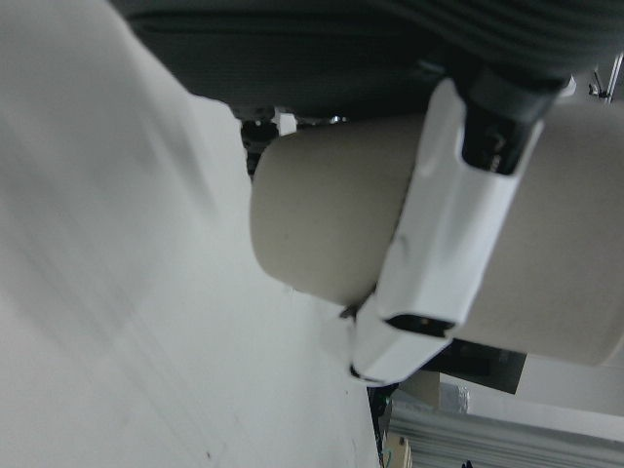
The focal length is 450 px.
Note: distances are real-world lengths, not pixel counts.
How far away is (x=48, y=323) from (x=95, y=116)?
0.104 meters

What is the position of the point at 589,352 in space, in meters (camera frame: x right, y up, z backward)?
(0.060, -0.026, -0.097)

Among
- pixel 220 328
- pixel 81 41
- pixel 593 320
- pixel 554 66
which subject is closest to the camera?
pixel 554 66

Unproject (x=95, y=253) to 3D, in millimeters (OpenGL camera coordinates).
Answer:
(-113, -11, -233)

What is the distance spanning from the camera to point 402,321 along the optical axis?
92mm

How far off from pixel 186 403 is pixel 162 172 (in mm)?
165

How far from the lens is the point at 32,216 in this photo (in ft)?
0.654

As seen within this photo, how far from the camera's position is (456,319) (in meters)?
0.088

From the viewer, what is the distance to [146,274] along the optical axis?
0.272 m

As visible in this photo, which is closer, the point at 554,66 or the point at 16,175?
the point at 554,66

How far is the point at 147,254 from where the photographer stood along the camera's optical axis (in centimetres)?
27.3

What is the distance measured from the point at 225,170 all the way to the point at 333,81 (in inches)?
11.17

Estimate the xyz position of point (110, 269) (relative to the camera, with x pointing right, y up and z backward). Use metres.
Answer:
(-0.110, -0.020, -0.244)

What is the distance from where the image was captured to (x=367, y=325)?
0.333 ft

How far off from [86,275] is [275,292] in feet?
0.807

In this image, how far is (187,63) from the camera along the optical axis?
0.283 ft

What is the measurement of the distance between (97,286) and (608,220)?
22.8cm

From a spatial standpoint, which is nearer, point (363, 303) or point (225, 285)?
point (363, 303)

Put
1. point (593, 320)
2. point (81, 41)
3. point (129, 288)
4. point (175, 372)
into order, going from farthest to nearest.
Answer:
point (175, 372)
point (129, 288)
point (81, 41)
point (593, 320)

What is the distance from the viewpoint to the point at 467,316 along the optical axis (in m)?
0.101

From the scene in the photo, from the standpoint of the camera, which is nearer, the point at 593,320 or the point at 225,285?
the point at 593,320

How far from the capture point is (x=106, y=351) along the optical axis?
0.245 meters

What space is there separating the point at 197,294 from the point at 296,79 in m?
0.263
